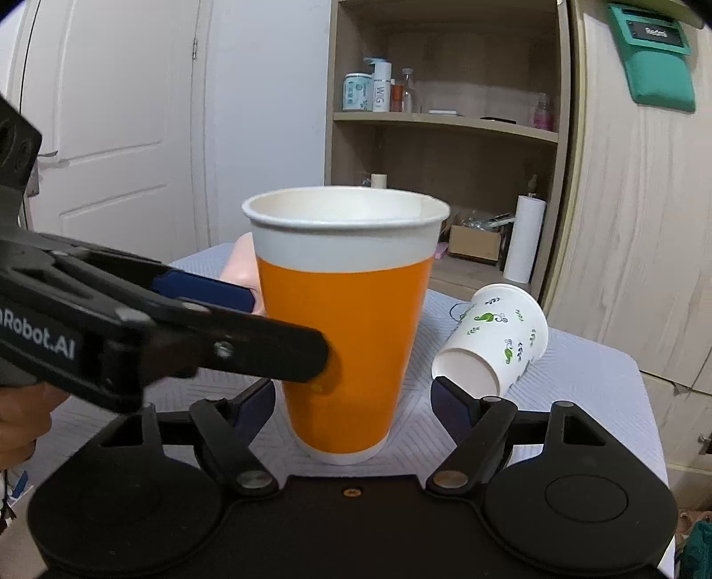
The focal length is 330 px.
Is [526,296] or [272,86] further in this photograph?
[272,86]

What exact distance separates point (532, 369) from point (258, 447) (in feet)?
0.729

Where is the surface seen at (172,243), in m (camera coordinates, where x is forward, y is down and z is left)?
(1.265, -0.276, 0.774)

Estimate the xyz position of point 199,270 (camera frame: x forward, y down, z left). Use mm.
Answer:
(404, -49, 201)

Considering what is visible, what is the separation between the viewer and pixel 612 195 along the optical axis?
37.0 cm

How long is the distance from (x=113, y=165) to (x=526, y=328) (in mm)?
1333

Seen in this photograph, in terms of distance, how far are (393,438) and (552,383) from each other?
0.480ft

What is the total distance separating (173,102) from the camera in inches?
39.58

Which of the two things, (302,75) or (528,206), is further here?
(302,75)

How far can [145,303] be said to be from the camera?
6.7 cm

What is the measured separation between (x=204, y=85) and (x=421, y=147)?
1007mm

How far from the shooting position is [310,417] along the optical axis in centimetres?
14.9

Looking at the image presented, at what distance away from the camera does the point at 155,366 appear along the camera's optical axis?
0.197 ft

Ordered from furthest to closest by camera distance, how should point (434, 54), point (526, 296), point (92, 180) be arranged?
point (92, 180) → point (434, 54) → point (526, 296)

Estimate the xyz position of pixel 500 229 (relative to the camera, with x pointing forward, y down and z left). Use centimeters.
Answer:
(68.9, -17.8, -34.2)

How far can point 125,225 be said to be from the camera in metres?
1.036

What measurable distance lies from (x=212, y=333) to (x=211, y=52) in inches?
61.35

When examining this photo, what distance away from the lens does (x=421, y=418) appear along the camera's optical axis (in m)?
0.201

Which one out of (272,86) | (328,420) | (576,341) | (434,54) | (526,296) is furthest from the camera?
(272,86)

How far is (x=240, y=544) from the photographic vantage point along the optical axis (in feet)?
0.129

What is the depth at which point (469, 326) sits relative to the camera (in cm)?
20.7

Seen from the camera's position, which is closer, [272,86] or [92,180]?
[92,180]

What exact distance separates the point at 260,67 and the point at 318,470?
1.345 m
